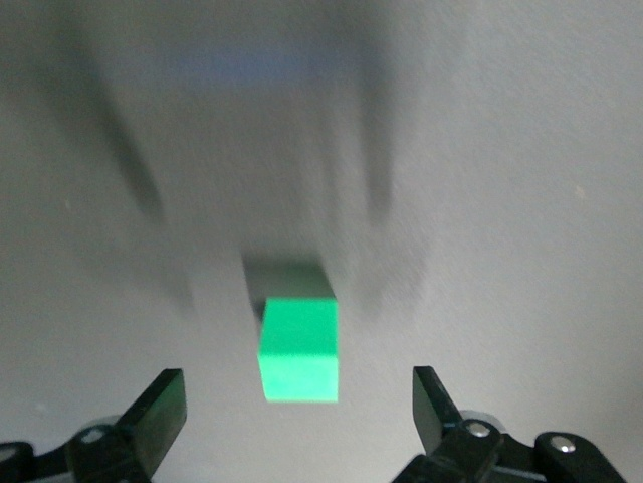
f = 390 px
Q1. Camera distance of the spot at pixel x=446, y=469, in millimeters? Tell me briefly.
A1. Measured from the camera, the spot at pixel x=446, y=469 is 83 millimeters away.

Q2. Camera distance of the spot at pixel x=433, y=215, in millimeters? Tell me briefly.
A2. Measured from the camera, the spot at pixel x=433, y=215 is 161 millimeters away.

Q3. Camera distance of the spot at pixel x=162, y=198, in millimeters? Tell me briefly.
A3. Measured from the camera, the spot at pixel x=162, y=198 is 158 millimeters away.

Q4. Camera distance of the spot at pixel x=613, y=378, in millimeters? Tell me briefly.
A4. Measured from the camera, the spot at pixel x=613, y=378 is 229 millimeters away.

Q5. Camera distance of the spot at pixel x=442, y=303, in millimeters? Tell me briefly.
A5. Measured from the camera, the spot at pixel x=442, y=303 is 193 millimeters away.

